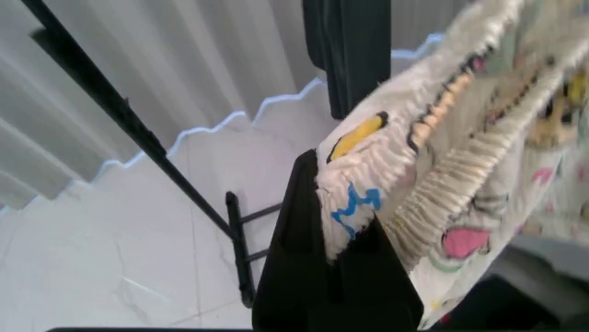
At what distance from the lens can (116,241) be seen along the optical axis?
109.7cm

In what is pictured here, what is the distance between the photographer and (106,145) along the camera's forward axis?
127.0 cm

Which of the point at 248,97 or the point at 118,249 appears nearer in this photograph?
the point at 118,249

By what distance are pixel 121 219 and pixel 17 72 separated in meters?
0.600

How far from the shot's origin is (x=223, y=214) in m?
1.060

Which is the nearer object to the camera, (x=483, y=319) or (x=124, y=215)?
(x=483, y=319)

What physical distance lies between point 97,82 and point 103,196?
0.931 meters

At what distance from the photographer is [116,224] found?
44.98 inches

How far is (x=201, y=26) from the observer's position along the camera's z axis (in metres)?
1.036

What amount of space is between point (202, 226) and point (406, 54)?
45.12 inches

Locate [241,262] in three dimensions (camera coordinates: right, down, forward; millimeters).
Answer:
(-153, 287, 904)

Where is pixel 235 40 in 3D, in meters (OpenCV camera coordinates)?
(-0.215, -0.480, 1.126)

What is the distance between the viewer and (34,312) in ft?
3.252

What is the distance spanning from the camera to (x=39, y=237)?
1.191m

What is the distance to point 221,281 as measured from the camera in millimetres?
913

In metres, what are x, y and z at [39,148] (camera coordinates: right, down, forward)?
(-0.976, -0.075, 1.141)

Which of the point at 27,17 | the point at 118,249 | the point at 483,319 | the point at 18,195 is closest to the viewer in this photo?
the point at 483,319

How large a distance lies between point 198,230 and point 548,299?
3.070 ft

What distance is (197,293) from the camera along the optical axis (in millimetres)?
906

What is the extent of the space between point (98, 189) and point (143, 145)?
0.891m

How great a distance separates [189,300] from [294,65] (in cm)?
95.0

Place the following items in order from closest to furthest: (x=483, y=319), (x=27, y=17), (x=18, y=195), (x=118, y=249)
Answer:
(x=483, y=319) < (x=27, y=17) < (x=118, y=249) < (x=18, y=195)
